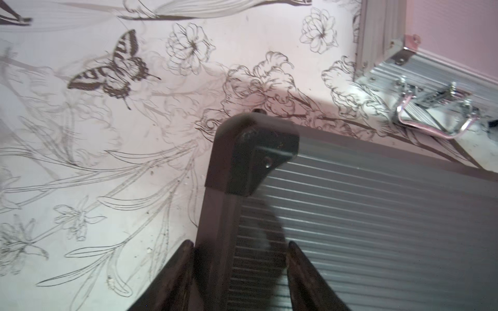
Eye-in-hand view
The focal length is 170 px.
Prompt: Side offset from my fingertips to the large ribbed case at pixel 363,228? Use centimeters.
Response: 8cm to the right.

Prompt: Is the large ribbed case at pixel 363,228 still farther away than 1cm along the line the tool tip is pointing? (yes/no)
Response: Yes.

